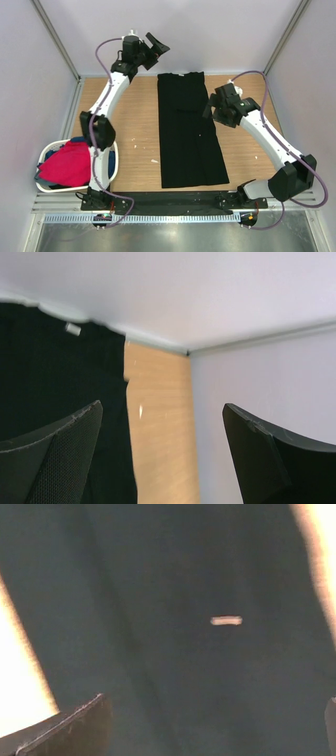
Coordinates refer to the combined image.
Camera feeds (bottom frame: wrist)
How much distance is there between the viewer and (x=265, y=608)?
299 mm

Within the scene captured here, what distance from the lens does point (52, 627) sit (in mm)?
373

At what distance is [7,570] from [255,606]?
0.232 metres

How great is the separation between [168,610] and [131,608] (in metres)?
0.034

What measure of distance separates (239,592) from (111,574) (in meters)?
0.113

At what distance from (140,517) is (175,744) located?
0.205 meters

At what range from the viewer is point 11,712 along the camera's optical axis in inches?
16.29

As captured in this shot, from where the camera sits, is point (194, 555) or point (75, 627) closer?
point (194, 555)

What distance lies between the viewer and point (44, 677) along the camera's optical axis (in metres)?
0.389

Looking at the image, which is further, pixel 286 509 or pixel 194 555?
pixel 194 555

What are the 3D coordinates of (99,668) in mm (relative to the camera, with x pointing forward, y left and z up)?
(366, 63, -37)

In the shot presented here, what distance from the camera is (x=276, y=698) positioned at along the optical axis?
12.28 inches

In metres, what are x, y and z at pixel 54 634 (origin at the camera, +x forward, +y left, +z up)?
(0.374, 0.106, -0.005)

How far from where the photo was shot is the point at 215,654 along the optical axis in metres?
0.323

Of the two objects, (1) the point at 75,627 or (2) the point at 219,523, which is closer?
(2) the point at 219,523

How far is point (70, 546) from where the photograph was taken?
0.347m

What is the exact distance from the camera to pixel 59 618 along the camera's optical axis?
1.206 ft
